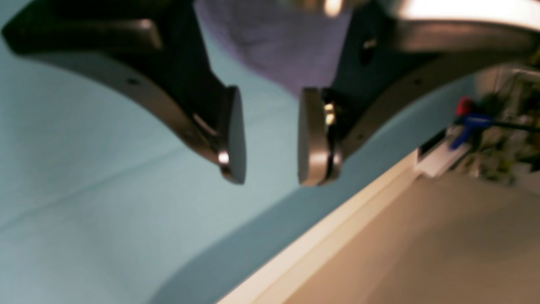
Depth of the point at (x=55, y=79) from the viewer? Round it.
19 cm
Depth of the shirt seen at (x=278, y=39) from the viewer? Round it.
30 cm
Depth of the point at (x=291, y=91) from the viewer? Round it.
33 cm
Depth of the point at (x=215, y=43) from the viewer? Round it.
26 cm
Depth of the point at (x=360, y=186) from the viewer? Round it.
50 cm
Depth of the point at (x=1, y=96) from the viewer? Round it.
18 cm
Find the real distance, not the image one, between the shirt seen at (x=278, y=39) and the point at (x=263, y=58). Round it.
3 cm
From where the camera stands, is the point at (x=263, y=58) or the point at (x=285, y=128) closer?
the point at (x=263, y=58)
